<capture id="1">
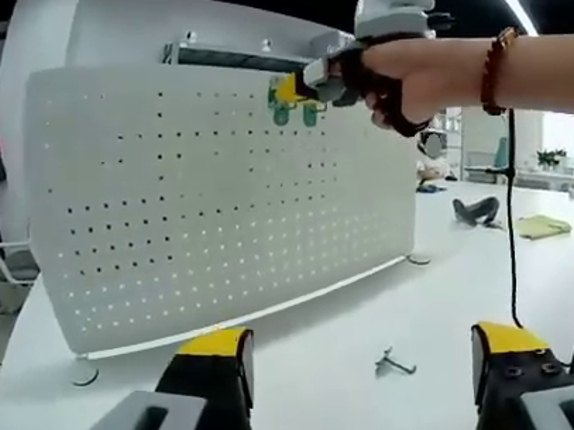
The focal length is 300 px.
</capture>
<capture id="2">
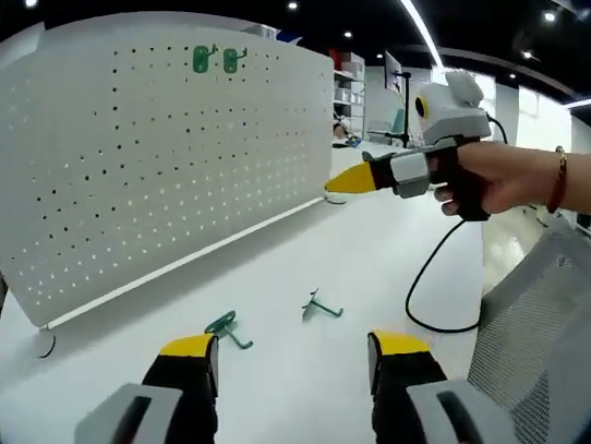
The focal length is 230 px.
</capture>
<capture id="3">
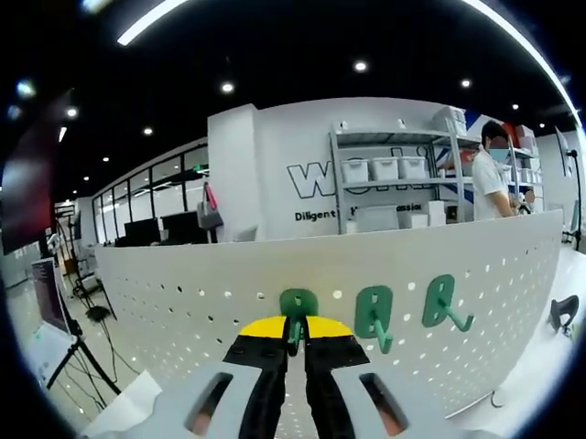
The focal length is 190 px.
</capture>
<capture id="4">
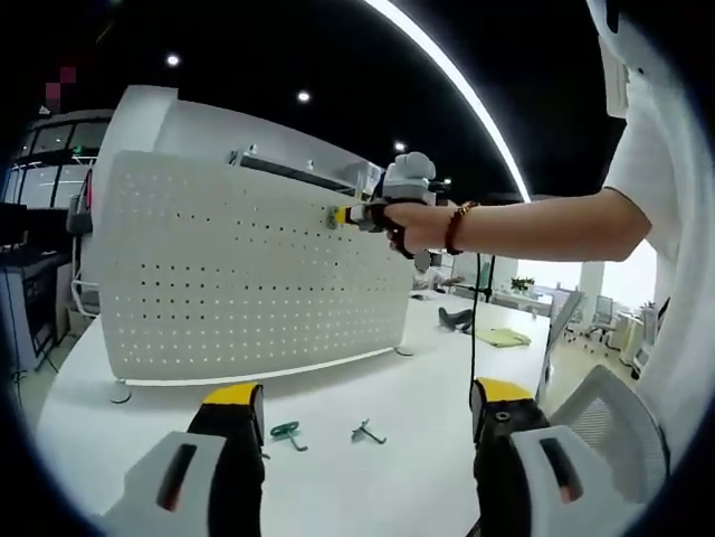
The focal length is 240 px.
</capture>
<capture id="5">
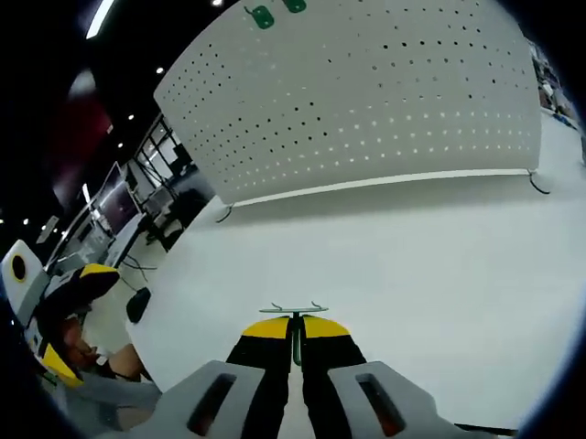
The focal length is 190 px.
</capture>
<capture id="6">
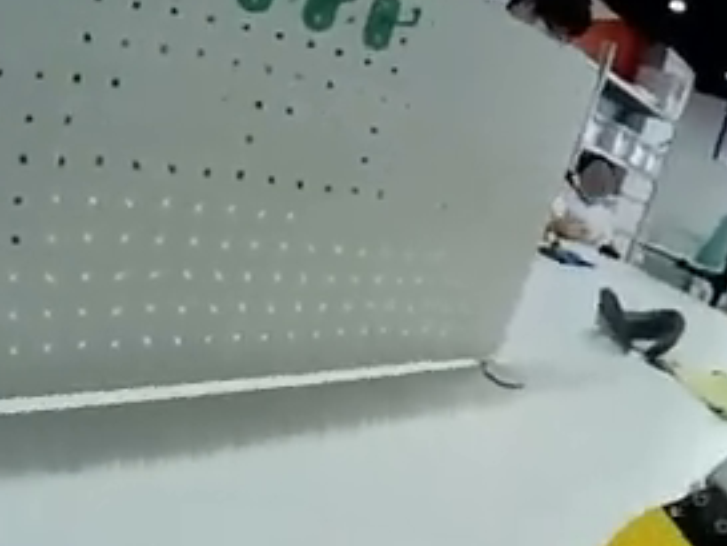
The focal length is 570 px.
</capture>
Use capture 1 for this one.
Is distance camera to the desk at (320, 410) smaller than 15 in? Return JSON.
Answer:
{"answer": true}
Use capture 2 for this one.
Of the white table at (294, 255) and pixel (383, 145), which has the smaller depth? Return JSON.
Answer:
{"answer": "white table at (294, 255)"}
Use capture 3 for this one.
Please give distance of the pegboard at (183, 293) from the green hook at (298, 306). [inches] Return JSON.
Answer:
{"answer_in": 3.9}
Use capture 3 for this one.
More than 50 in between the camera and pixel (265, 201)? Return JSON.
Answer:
{"answer": true}
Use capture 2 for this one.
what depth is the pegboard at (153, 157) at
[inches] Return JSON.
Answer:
{"answer_in": 10.2}
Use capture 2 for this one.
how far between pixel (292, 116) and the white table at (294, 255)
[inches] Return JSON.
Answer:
{"answer_in": 10.7}
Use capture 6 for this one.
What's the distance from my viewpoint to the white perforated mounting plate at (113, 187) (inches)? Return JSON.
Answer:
{"answer_in": 13.5}
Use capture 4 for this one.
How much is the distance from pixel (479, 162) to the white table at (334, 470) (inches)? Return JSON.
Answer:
{"answer_in": 179.1}
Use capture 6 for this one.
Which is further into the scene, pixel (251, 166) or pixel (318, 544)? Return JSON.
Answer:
{"answer": "pixel (251, 166)"}
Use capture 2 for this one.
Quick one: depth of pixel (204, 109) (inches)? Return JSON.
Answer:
{"answer_in": 11.5}
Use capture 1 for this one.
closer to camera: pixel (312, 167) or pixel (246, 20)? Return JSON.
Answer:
{"answer": "pixel (312, 167)"}
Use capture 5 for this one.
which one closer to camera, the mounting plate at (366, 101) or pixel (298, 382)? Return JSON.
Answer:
{"answer": "pixel (298, 382)"}
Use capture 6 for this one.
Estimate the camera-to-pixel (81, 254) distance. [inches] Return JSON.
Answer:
{"answer_in": 13.6}
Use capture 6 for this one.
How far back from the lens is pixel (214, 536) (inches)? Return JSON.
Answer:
{"answer_in": 11.7}
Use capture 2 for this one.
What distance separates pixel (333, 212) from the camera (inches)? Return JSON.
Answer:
{"answer_in": 20.9}
